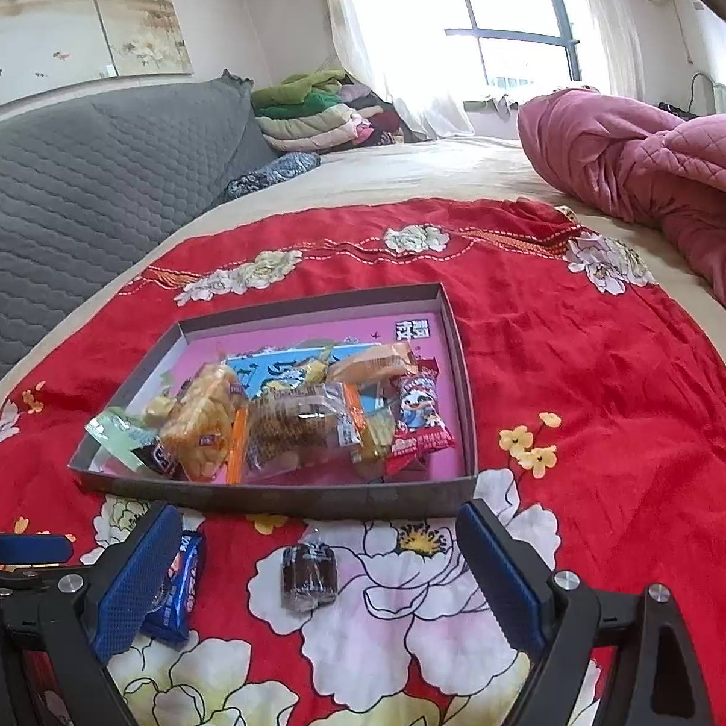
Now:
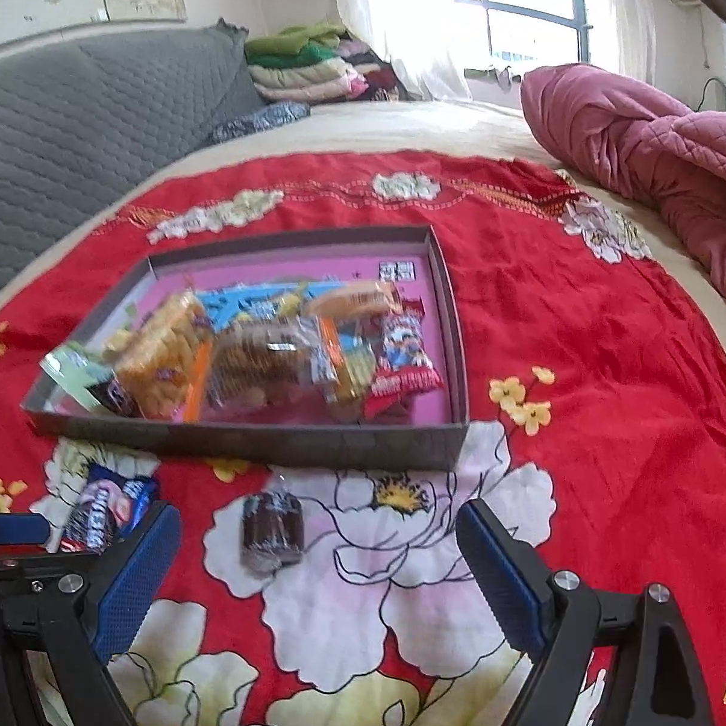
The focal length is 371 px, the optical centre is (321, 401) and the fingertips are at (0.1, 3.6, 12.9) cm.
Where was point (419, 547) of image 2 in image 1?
[438, 585]
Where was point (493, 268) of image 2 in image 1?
[501, 319]
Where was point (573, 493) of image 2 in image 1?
[576, 528]
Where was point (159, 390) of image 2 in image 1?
[201, 454]
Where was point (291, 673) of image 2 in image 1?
[328, 696]
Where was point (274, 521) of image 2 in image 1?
[311, 568]
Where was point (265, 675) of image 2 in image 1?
[305, 699]
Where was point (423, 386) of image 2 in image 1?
[437, 445]
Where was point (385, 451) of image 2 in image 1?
[406, 503]
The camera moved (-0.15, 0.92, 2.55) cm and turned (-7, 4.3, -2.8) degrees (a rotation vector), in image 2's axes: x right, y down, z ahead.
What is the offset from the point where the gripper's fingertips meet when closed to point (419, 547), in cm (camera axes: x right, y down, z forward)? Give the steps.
In image 1: (438, 585)
Lens distortion: too large to triangulate
Depth by eye ≈ 15.1 cm
Right of the camera ≈ 4.3 cm
Down from the camera ≈ 6.5 cm
Offset = (right, down, depth) - fingertips = (4.3, 6.5, 15.1) - (0.1, 3.6, 12.9) = (4.2, 2.9, 2.2) cm
Between the fingers? no
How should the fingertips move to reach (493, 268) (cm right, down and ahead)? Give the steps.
In image 1: (501, 319)
Lens distortion: too large to triangulate
Depth by eye ≈ 26.9 cm
Right of the camera ≈ 14.3 cm
Down from the camera ≈ -11.0 cm
Offset = (right, down, depth) - fingertips = (14.3, -11.0, 26.9) - (0.1, 3.6, 12.9) = (14.2, -14.6, 14.0) cm
Between the fingers? no
